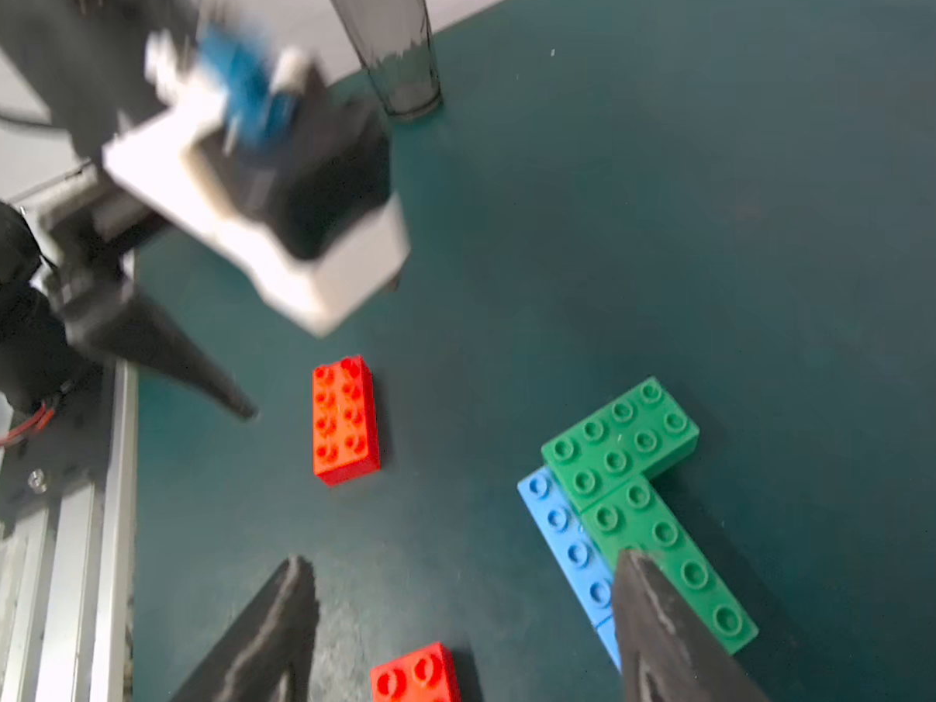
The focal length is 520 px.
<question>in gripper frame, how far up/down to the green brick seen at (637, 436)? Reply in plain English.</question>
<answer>In the gripper's frame, the vertical correction needed to align with the green brick seen at (637, 436) is 3.0 in down.</answer>
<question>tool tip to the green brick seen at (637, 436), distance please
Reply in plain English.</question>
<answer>The green brick seen at (637, 436) is located 6.9 in from the end effector's fingertips.</answer>
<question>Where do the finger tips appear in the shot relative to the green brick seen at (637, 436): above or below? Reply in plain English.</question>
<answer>The finger tips appear below the green brick seen at (637, 436) in the shot.</answer>
